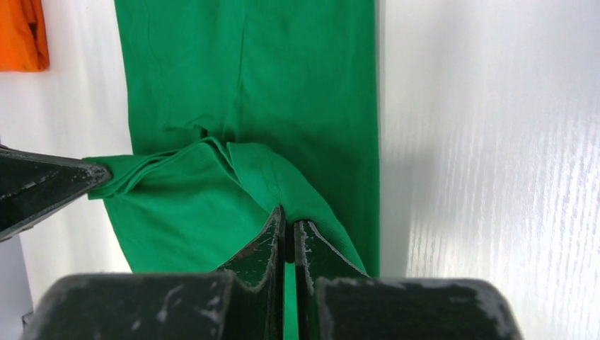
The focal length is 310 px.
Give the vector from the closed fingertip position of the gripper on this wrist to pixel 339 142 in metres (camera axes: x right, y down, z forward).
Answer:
(0.028, -0.039, 0.039)

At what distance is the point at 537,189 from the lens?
0.143 metres

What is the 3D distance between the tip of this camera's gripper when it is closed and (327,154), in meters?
0.058

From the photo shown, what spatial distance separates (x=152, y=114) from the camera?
273mm

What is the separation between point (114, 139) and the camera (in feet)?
1.089

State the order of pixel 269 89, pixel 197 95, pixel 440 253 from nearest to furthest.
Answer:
1. pixel 440 253
2. pixel 269 89
3. pixel 197 95

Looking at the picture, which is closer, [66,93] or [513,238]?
[513,238]

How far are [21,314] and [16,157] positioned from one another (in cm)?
62.5

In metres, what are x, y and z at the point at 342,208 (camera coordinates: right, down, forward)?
(0.026, 0.023, 0.194)

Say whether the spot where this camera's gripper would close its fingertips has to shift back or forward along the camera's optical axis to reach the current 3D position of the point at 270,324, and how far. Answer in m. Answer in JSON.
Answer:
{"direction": "back", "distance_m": 0.096}

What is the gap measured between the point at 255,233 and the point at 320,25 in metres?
0.141

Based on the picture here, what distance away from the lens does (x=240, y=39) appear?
207 mm

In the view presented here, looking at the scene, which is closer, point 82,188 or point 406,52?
point 406,52

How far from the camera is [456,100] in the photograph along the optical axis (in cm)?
15.5

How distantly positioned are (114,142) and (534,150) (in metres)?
0.370

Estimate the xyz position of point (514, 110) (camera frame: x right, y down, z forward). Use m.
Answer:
(0.101, -0.029, 0.143)

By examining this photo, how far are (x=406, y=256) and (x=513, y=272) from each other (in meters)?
0.053

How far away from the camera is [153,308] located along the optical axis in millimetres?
32

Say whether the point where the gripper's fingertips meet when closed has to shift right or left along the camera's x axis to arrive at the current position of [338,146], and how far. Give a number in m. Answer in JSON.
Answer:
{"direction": "right", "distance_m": 0.028}

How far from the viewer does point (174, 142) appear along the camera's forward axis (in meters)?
0.263

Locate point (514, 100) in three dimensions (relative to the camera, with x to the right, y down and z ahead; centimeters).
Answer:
(10.1, -3.4, 14.3)

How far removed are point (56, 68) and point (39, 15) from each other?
0.063 m

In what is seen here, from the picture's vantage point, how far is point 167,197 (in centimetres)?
25.1

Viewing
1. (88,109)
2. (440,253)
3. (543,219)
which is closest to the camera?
(543,219)

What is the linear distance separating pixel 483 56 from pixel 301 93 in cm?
10.0

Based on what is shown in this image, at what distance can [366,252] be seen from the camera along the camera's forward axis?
19.0cm

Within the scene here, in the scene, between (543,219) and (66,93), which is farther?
(66,93)
